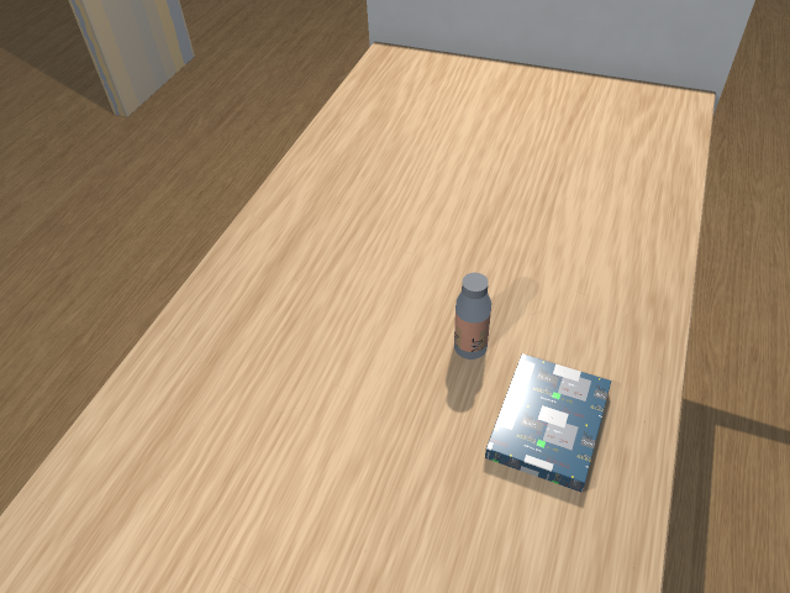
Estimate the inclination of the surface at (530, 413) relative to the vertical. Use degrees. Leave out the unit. 90
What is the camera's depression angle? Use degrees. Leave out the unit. 48
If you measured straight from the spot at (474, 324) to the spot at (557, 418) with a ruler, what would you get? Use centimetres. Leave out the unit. 14.2
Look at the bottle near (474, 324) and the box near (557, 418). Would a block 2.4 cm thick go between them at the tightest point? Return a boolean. True
